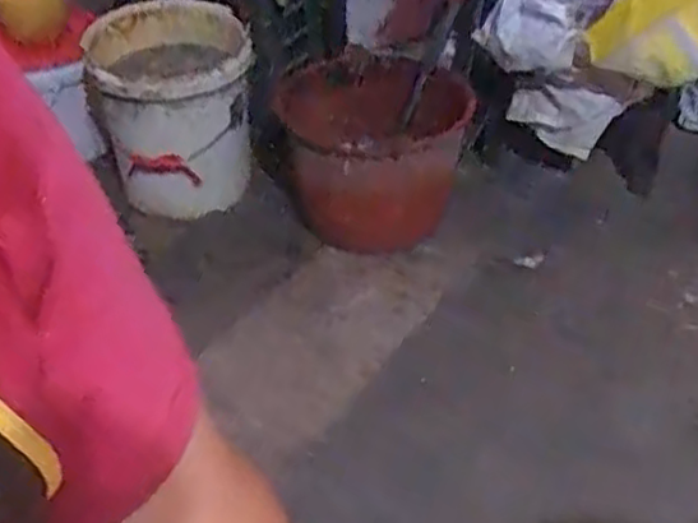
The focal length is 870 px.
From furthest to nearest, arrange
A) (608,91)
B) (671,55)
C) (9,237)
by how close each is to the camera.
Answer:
(608,91)
(671,55)
(9,237)

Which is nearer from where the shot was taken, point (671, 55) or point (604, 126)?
point (671, 55)

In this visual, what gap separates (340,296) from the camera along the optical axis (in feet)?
4.579

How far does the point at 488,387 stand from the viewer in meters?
1.331

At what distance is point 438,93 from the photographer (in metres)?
1.531

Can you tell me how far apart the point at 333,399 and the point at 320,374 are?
5.4 cm

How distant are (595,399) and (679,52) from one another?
0.547 m

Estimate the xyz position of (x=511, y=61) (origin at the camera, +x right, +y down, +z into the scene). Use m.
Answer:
(0.260, -0.320, 1.387)

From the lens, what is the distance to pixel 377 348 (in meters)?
1.322

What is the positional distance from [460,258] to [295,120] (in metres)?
0.365

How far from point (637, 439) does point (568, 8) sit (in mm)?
660

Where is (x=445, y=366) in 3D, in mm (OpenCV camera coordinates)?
(150, 163, 1342)

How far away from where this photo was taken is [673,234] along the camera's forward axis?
4.874ft

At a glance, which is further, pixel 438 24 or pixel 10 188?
pixel 438 24

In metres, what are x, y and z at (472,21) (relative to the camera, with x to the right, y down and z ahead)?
(0.214, -0.415, 1.497)

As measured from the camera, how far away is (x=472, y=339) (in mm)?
1400

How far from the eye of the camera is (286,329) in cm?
136.8

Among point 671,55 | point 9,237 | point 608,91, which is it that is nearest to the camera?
point 9,237

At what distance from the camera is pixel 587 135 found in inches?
61.21

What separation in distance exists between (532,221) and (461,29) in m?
0.366

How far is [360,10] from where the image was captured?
1.565 m

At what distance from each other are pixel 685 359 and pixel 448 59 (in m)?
0.714

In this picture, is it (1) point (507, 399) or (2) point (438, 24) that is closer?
(1) point (507, 399)
